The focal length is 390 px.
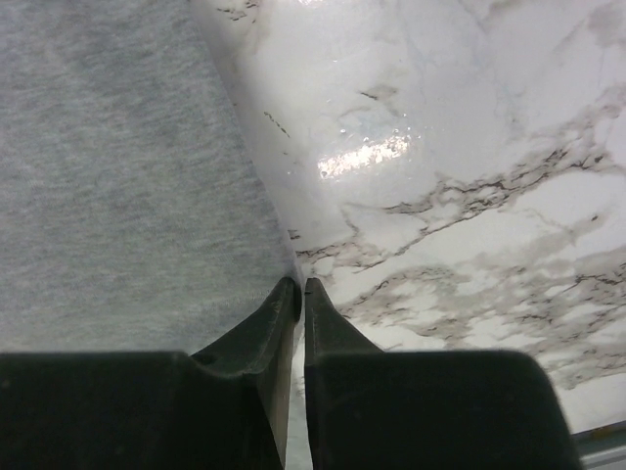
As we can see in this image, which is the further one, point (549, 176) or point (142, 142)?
point (549, 176)

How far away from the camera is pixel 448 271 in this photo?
19.0cm

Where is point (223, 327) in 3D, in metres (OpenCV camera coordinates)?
(-0.044, 0.043, 0.183)

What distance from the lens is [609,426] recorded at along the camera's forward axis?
269mm

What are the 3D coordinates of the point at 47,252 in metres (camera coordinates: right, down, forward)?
(-0.109, 0.006, 0.155)

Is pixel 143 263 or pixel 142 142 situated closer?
pixel 142 142

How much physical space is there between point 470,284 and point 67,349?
200 millimetres

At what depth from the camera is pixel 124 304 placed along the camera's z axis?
170mm

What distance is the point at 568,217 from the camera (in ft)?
0.602

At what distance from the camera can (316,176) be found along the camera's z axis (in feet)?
0.525

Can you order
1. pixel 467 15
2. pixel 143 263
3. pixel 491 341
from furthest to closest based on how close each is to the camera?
pixel 491 341 → pixel 143 263 → pixel 467 15

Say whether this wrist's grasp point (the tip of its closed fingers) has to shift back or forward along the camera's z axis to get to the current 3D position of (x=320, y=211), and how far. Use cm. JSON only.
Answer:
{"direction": "forward", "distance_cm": 1.9}

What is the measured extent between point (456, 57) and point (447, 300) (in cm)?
11.5

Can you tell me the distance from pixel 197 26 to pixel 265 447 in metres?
0.130

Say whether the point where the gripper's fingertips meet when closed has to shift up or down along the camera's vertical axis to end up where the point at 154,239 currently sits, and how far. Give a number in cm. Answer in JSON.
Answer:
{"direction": "up", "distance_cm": 1.9}

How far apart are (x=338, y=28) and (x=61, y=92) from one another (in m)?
0.099

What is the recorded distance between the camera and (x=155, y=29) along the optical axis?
0.128 metres

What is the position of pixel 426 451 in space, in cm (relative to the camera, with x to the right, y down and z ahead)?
(0.9, 1.6, 2.9)

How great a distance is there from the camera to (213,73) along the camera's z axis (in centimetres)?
13.7

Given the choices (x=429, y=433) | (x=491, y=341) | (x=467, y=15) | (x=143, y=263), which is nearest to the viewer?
(x=429, y=433)

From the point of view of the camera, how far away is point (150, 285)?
16.7cm

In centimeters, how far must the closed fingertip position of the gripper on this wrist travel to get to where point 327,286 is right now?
3.9

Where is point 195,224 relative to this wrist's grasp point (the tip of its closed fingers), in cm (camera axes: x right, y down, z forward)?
(-4.3, -2.5, 0.9)

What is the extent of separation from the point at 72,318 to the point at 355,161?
14.3 centimetres

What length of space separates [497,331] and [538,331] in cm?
2.6

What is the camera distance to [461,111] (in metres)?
0.155
